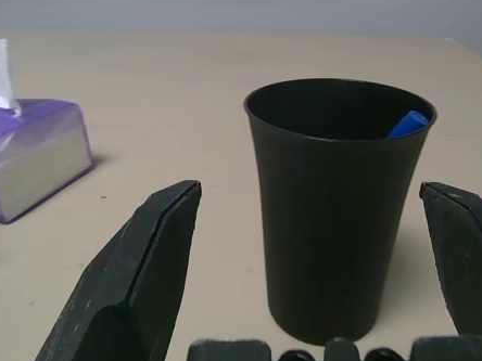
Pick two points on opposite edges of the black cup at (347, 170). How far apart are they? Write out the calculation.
Real span ≈ 13.4 cm
Edge pixels: (336, 79), (367, 333)
Apparent span = √((367 − 336)² + (333 − 79)²) = 256 px
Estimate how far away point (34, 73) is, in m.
0.684
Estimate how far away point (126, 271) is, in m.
0.082
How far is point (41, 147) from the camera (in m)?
0.330
